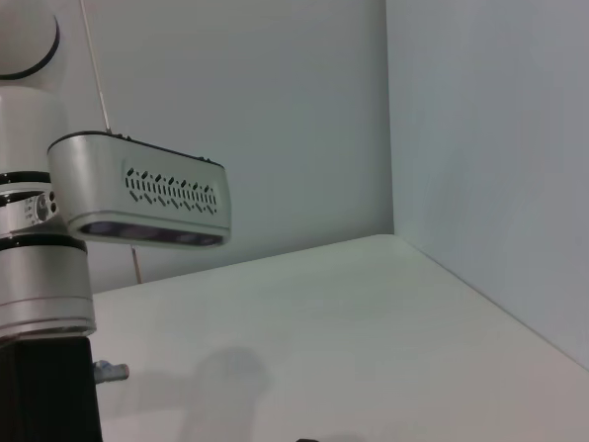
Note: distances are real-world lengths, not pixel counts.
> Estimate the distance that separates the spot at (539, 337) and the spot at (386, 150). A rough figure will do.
14 inches
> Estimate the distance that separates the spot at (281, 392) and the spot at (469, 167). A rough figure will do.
12 inches
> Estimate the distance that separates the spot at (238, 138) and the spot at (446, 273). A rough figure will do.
12 inches
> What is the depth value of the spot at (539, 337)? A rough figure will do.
24 inches
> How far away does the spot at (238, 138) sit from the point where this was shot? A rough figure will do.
31 inches
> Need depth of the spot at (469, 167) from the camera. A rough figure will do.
26 inches
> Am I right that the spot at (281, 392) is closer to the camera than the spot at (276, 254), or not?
Yes
